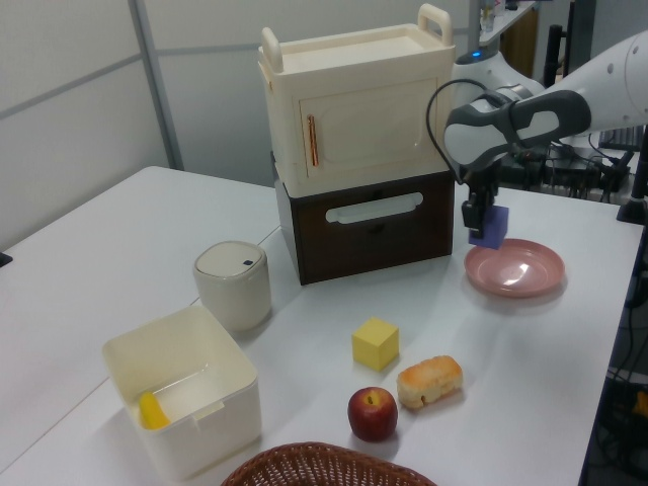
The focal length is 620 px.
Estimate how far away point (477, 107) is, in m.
0.921
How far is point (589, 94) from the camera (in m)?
0.759
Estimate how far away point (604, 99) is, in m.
0.750
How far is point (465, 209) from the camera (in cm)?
112.1
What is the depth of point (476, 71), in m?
0.977
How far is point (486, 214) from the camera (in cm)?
122.6
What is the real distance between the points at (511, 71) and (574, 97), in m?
0.225
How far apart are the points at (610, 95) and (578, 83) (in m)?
0.042
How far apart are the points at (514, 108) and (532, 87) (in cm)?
14.1
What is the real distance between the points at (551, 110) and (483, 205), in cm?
36.8
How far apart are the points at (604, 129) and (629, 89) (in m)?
0.074
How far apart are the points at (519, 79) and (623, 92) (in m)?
0.247
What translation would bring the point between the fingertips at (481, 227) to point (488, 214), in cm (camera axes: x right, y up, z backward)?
1.6, 2.6, -0.6
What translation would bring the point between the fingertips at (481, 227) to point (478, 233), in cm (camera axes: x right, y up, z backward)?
-1.5, -1.3, 3.7
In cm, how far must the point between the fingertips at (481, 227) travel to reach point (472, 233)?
4.4
